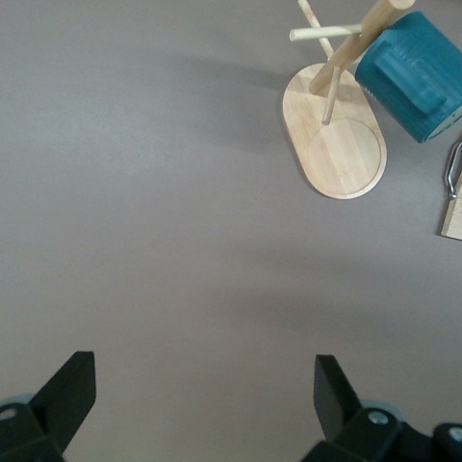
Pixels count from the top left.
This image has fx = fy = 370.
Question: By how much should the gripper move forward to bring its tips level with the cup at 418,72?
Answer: Approximately 7 inches.

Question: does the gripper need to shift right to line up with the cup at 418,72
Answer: Yes.

